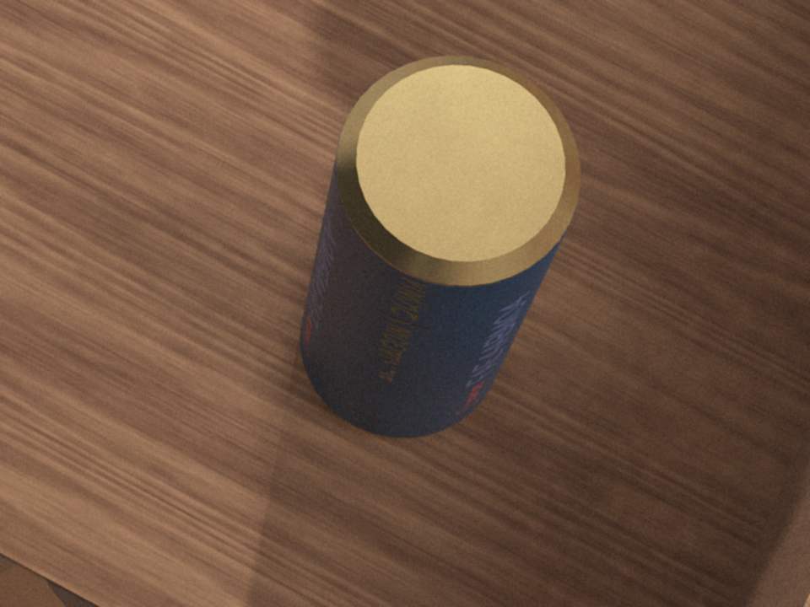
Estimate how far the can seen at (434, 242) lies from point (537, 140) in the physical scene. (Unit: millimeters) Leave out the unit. 33
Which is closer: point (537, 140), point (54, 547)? point (537, 140)
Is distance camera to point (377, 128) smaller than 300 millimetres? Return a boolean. False
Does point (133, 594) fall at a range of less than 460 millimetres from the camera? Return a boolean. False
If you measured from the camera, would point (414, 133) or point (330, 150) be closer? point (414, 133)
